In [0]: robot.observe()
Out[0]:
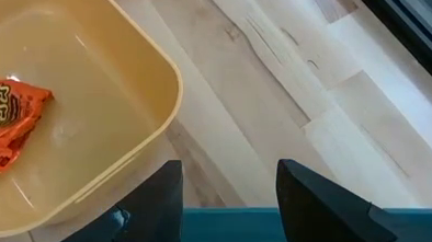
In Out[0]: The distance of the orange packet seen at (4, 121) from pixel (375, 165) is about 29.0 cm.
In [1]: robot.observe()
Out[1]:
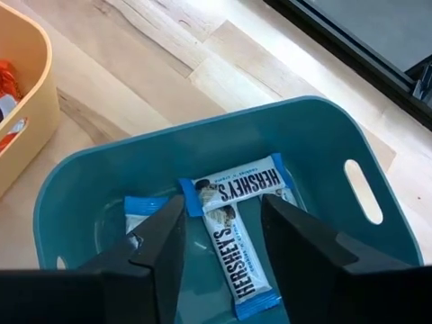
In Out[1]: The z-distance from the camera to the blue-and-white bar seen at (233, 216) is 23.1 cm.
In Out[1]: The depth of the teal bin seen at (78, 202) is 17.9 cm.
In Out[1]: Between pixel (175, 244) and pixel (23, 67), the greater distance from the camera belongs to pixel (23, 67).
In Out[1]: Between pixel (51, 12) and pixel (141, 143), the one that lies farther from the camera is pixel (51, 12).
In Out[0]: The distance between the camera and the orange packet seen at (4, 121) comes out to 25.5 cm.
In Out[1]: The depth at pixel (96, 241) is 20.8 cm.
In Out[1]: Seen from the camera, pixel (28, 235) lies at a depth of 20.5 cm.
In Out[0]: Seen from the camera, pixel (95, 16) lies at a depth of 26.6 cm.
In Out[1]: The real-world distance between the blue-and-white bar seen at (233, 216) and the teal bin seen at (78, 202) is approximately 11.3 cm.
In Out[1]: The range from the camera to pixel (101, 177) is 18.1 cm.
